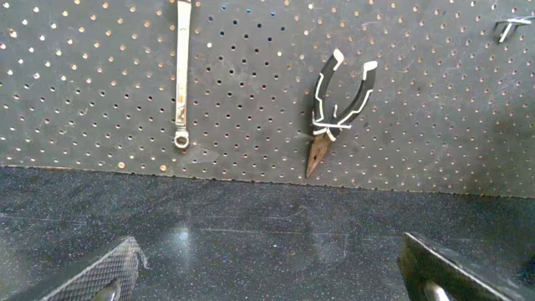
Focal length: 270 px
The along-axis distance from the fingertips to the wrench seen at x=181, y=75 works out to 228 millimetres.
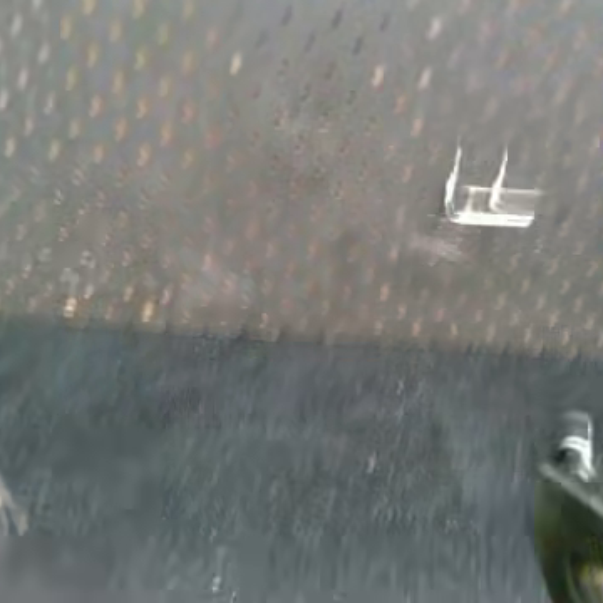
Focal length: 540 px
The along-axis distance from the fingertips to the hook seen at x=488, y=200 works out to 256 millimetres.
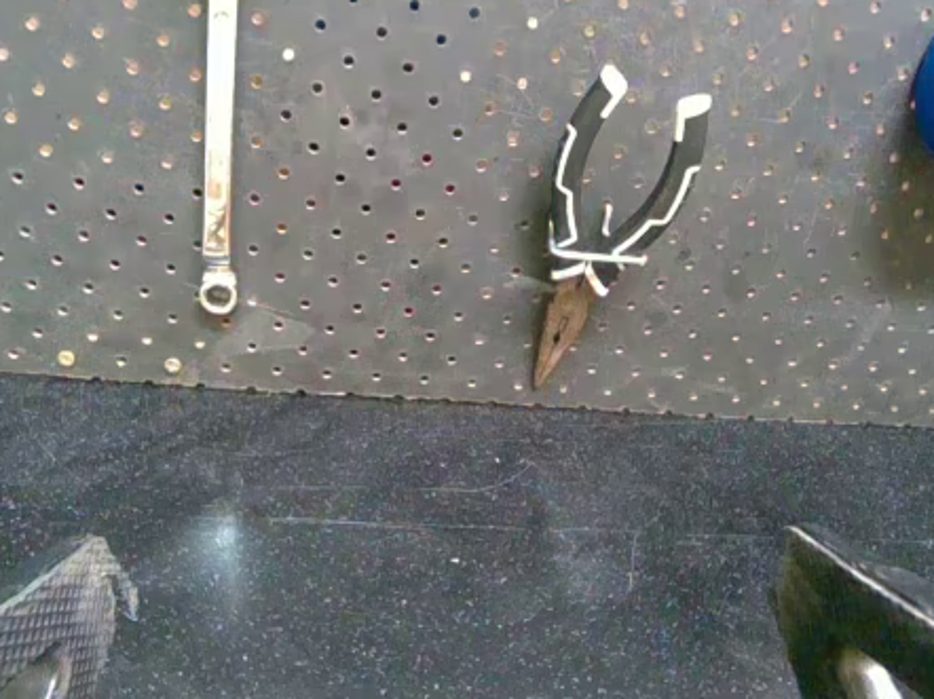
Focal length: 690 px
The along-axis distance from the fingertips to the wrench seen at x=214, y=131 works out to 227 millimetres.
